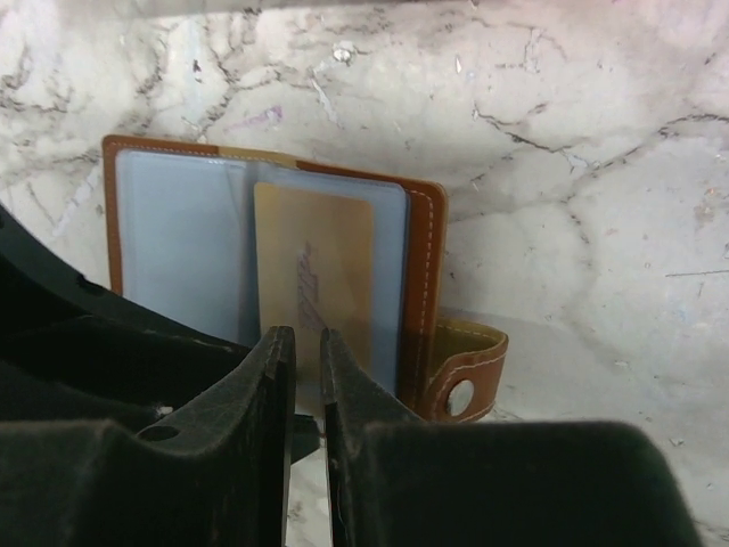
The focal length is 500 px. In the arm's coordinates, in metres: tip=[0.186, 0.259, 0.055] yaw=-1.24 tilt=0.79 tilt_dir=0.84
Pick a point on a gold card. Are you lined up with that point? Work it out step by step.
Gold card: pixel (316, 227)
Spot straight below the gripper: (358, 306)
Gap right in the picture ≈ -0.004 m
Gap up in the picture ≈ 0.032 m
Picture right, in the arm's axes = (cos(yaw), sin(yaw)) = (cos(-1.24), sin(-1.24)) = (0.325, -0.946)
Picture up, in the arm's axes = (-sin(yaw), cos(yaw)) = (0.946, 0.325)
Move = gap right · picture right + gap up · picture up = -0.004 · (0.325, -0.946) + 0.032 · (0.946, 0.325) = (0.029, 0.014) m
New position = tip + move = (0.186, 0.259) + (0.029, 0.014) = (0.215, 0.273) m
Length of the move = √(0.029² + 0.014²) = 0.032 m
Lined up (within 0.02 m)? 0.032 ≥ 0.02, so no
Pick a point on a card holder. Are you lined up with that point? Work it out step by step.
Card holder: pixel (450, 348)
Spot straight below the gripper: (358, 306)
Gap right in the picture ≈ 0.037 m
Gap up in the picture ≈ -0.006 m
Picture right, in the arm's axes = (cos(yaw), sin(yaw)) = (cos(-1.24), sin(-1.24)) = (0.325, -0.946)
Picture up, in the arm's axes = (-sin(yaw), cos(yaw)) = (0.946, 0.325)
Move = gap right · picture right + gap up · picture up = 0.037 · (0.325, -0.946) + (-0.006) · (0.946, 0.325) = (0.006, -0.037) m
New position = tip + move = (0.186, 0.259) + (0.006, -0.037) = (0.192, 0.222) m
Length of the move = √(0.006² + (-0.037)²) = 0.037 m
Lined up (within 0.02 m)? 0.037 ≥ 0.02, so no
